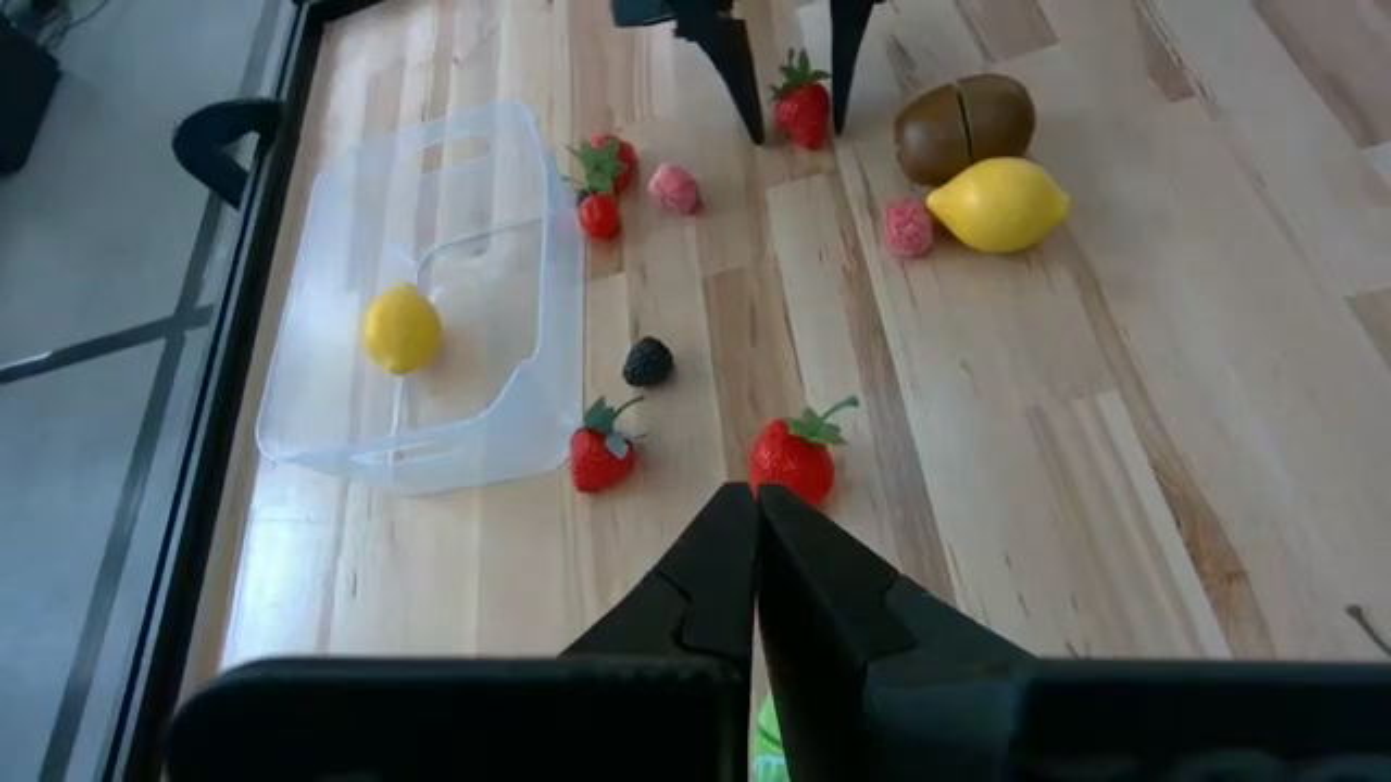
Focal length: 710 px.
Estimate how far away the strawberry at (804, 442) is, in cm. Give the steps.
Real span ≈ 2.9 cm
Endpoints: (763, 430), (827, 450)
Span in the image = √((827 - 763)² + (450 - 430)²) = 67 px
Depth = focal length · real span / span in the image = 710 · 2.9 / 67 = 30.7 cm
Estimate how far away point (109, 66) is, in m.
2.696
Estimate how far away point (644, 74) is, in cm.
46.5
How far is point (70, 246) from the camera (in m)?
2.247
